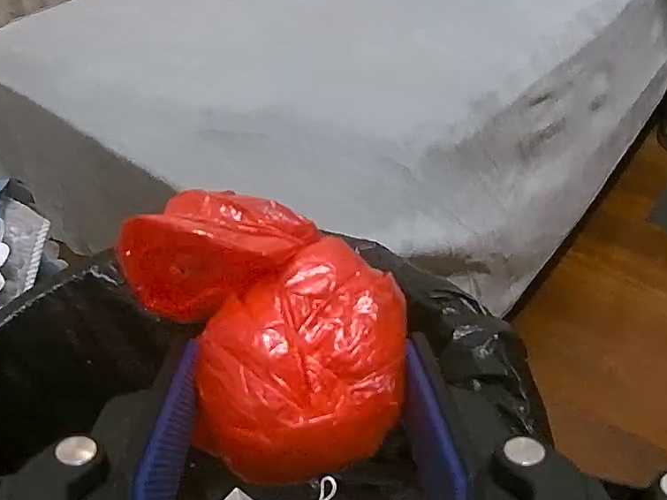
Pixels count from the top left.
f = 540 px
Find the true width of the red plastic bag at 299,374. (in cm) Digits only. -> 4.3
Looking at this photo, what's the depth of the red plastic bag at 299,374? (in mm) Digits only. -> 103
